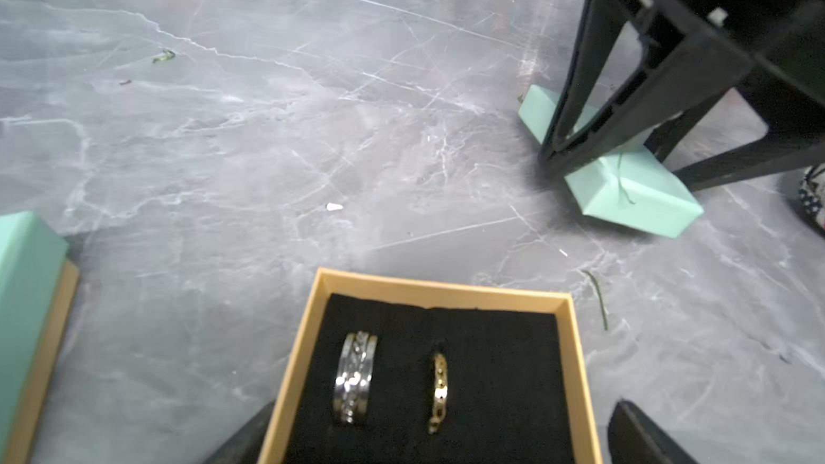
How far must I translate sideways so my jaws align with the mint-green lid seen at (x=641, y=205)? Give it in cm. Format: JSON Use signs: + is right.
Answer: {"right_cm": 7.3}
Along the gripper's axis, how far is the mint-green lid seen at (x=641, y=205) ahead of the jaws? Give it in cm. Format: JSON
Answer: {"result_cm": 6.6}
